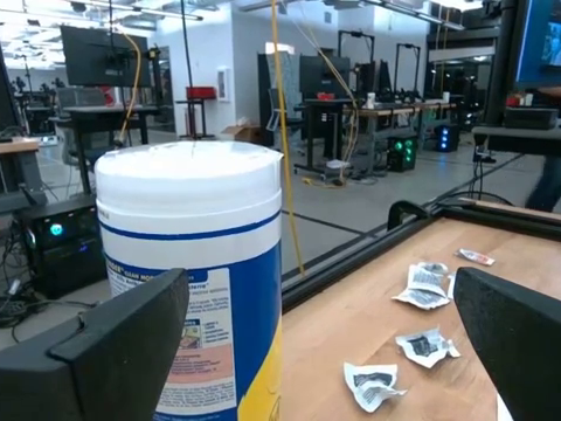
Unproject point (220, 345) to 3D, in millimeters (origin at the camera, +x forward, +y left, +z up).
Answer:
(204, 32, -73)

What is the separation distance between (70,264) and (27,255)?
0.207 meters

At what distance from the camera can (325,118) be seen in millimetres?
4739

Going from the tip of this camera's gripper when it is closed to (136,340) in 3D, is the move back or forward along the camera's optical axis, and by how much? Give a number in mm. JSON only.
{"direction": "back", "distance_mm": 31}

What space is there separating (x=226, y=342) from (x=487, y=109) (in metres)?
1.168

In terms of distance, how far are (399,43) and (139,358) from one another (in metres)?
6.214

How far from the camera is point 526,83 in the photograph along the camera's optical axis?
1006 mm

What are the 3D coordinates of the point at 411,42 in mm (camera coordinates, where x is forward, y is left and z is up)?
(5636, -1969, 2511)

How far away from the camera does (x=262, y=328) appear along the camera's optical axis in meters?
0.217

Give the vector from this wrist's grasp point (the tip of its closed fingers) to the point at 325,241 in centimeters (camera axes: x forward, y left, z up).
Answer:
(263.5, -31.5, -20.4)

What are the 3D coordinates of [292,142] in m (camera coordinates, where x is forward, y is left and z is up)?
(5.208, -0.170, 0.937)

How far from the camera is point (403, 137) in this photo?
16.219 feet

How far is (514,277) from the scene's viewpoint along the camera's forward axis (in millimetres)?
513

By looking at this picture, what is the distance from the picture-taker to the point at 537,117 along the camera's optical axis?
999mm

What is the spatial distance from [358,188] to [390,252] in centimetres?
362.1

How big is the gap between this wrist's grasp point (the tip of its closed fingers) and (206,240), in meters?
0.087

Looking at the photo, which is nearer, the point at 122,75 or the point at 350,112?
the point at 122,75

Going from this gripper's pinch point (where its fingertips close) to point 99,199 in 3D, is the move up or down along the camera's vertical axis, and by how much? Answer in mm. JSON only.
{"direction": "up", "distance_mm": 26}

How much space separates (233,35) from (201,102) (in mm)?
1111

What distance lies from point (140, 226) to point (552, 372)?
0.537 ft

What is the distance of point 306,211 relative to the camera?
3.446 metres

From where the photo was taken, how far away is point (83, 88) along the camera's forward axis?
2315 millimetres

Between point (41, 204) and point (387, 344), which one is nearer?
point (387, 344)

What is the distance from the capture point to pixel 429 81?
18.590 ft

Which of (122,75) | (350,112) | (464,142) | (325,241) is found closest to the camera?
(122,75)

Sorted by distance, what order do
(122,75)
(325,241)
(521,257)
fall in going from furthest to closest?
(325,241) > (122,75) > (521,257)
